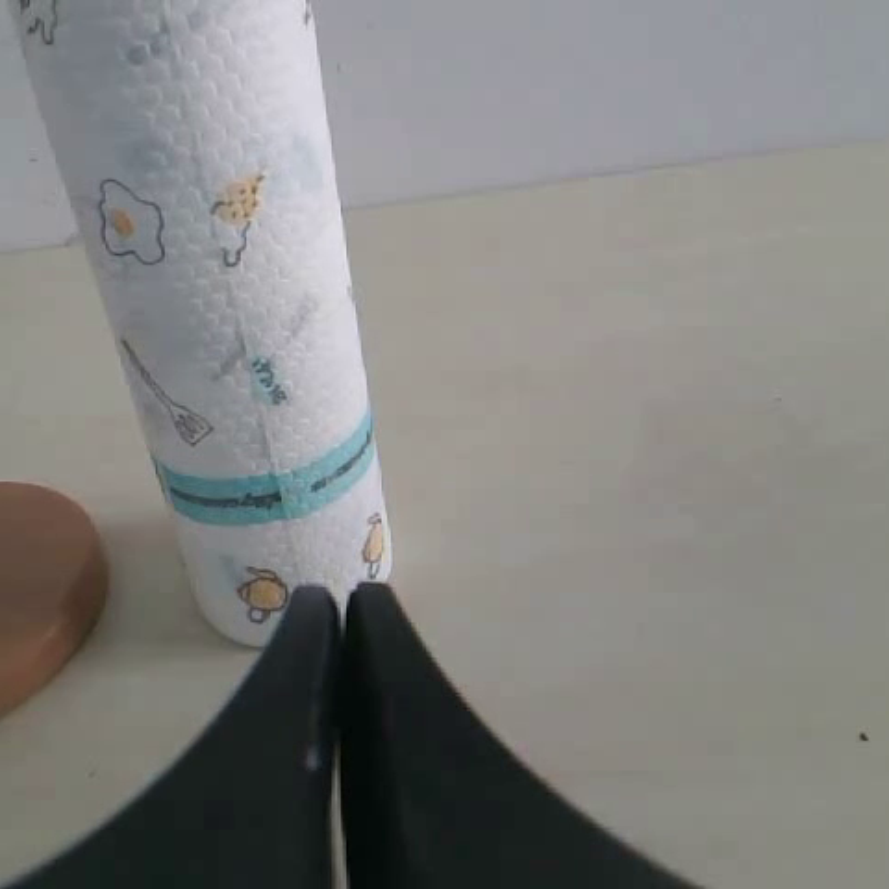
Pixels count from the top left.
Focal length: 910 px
the paper towel roll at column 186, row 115 separation from fingertips:
16.3 cm.
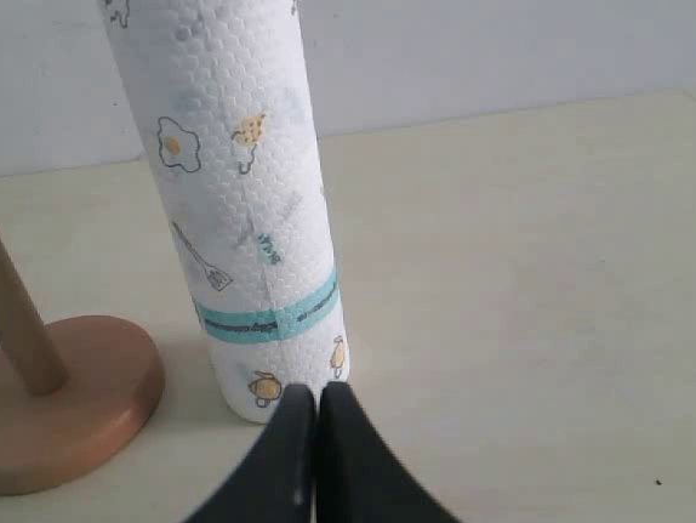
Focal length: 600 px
the paper towel roll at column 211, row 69 separation from fingertips:
16.4 cm.
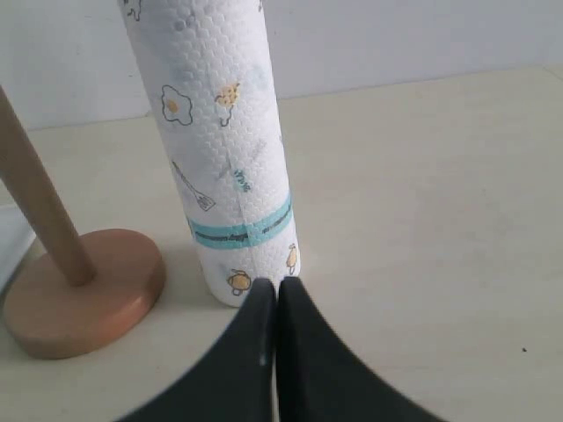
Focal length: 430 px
the paper towel roll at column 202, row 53 separation from fingertips:
16.3 cm.
